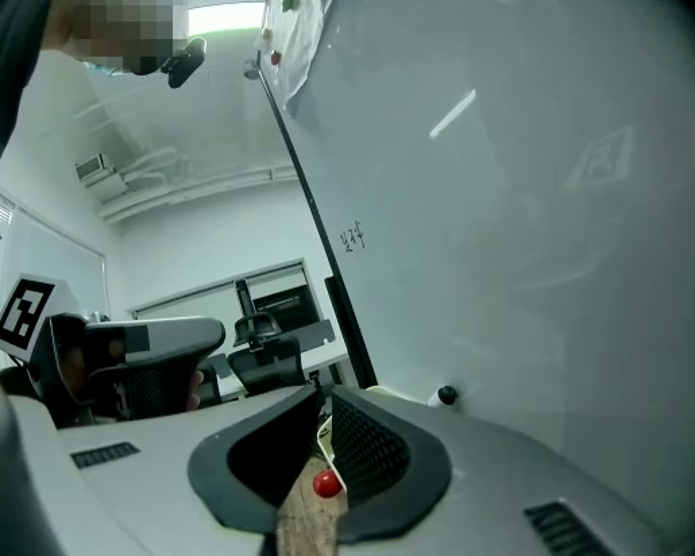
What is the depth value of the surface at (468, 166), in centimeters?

10.0 centimeters

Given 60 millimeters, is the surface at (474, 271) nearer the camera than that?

no

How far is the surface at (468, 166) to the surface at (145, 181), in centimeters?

290.8 centimeters

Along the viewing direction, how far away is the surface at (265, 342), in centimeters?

121.2 centimeters

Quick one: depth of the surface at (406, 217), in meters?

0.151 meters

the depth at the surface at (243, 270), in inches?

84.4 inches

